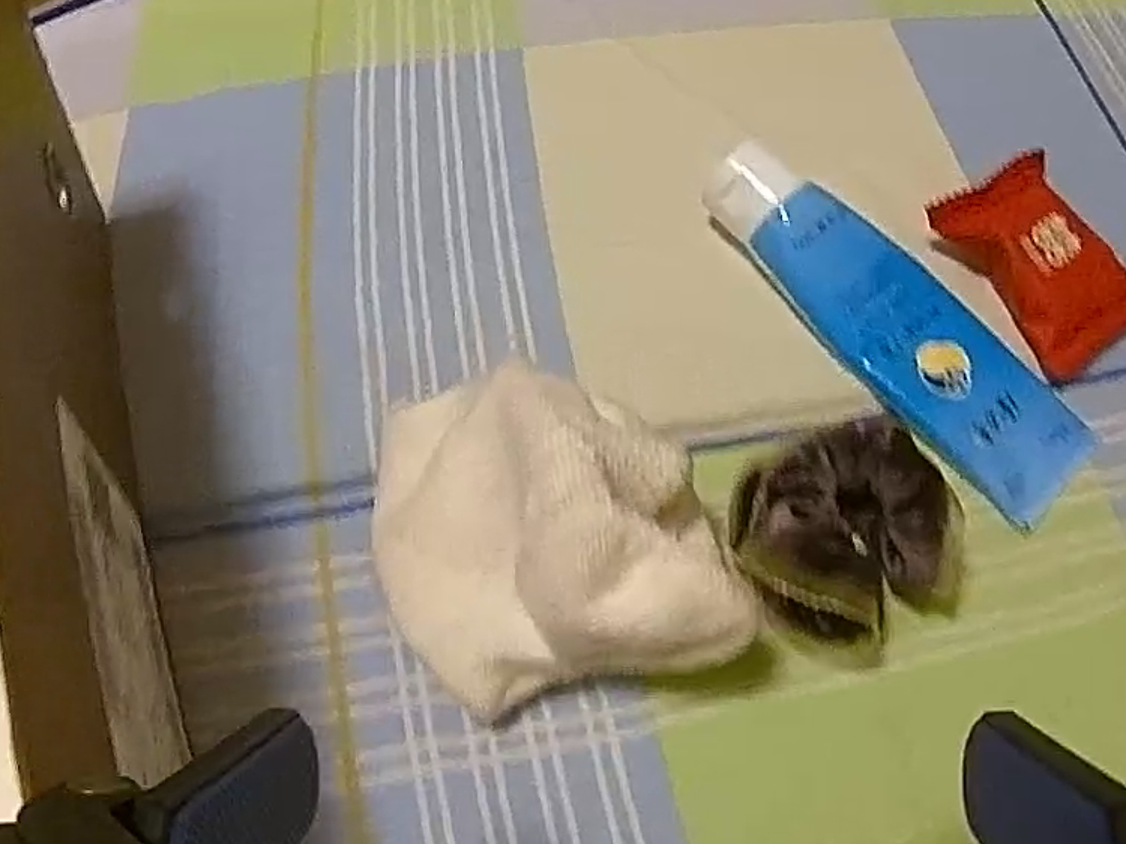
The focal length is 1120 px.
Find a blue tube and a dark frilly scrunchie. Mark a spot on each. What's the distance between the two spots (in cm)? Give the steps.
Blue tube: pixel (897, 335), depth ≈ 32.8 cm
Dark frilly scrunchie: pixel (844, 530), depth ≈ 27.0 cm
Difference across the image ≈ 6.0 cm
Depth difference = 32.8 − 27.0 = 5.8 cm
Distance = √(difference across the image² + depth difference²) = √(6.0² + 5.8²) = 8.3 cm
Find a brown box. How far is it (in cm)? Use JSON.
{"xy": [48, 403], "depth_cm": 21.1}
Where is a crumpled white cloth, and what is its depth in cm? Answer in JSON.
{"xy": [544, 575], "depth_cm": 24.4}
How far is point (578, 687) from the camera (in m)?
0.28
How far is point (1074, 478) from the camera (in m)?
0.32
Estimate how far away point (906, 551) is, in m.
0.28
